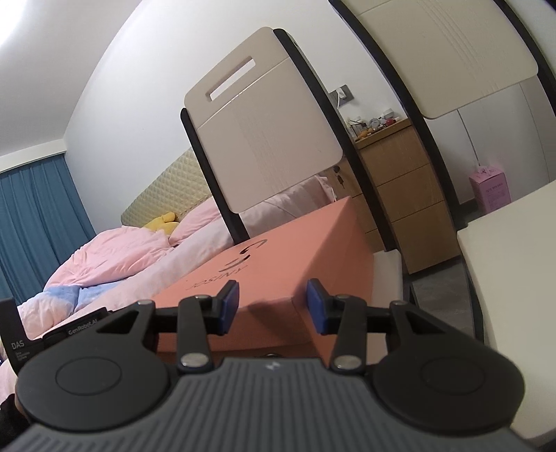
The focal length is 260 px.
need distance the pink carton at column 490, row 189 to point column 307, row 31 roughly 115.5 centimetres
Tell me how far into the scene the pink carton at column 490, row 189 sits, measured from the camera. About 71.9 centimetres.
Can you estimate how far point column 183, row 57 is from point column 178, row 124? My estimate is 48.9 centimetres.
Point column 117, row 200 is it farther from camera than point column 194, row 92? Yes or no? Yes.
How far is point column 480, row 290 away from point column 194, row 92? About 65.7 centimetres apart.
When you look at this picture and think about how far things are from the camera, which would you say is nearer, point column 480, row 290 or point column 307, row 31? I'd say point column 480, row 290.
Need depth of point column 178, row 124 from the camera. Close to 159.2 centimetres.
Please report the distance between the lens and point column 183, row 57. It's roughly 141.6 centimetres from the lens.
